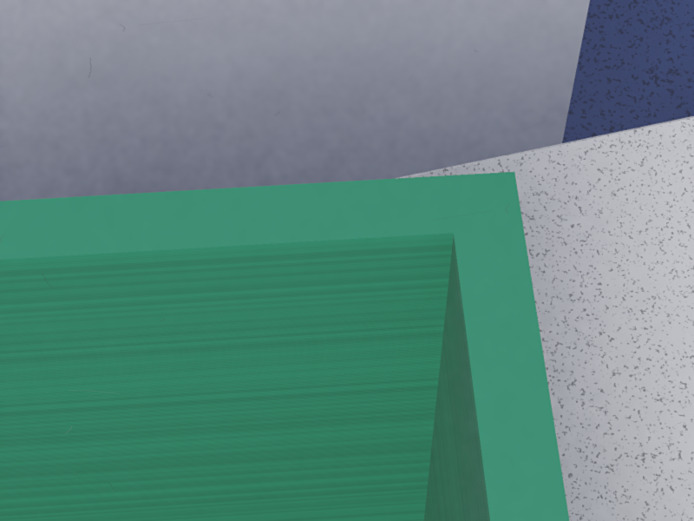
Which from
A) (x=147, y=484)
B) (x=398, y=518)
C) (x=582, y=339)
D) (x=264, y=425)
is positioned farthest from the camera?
(x=582, y=339)

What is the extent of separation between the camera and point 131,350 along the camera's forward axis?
31.8 centimetres

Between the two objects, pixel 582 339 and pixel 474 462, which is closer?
pixel 474 462

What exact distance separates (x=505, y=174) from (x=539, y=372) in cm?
4.4

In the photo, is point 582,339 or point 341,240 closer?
point 341,240

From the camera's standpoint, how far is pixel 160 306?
0.997 feet

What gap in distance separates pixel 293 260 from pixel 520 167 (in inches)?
8.95

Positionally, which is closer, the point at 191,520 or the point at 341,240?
the point at 341,240

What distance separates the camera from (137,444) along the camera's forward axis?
355mm

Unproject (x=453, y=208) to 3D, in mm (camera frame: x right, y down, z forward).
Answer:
(20, -10, 291)

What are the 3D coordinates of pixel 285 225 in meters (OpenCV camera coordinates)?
(-0.012, -0.007, 0.290)

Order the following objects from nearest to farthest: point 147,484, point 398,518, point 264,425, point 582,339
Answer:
point 264,425, point 147,484, point 398,518, point 582,339

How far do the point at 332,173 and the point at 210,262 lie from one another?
2.538 feet

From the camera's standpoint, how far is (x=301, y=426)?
353mm

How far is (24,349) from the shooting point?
1.031 ft

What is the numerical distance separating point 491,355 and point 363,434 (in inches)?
3.55

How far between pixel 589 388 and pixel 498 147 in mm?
635

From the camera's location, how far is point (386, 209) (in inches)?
11.47

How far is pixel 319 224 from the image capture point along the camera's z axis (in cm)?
29.0

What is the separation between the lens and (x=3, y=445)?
0.35 m

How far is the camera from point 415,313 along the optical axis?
313mm

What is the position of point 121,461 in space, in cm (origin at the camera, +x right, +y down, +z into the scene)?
(-5.3, 4.7, 36.2)

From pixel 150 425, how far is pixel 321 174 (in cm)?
72.1
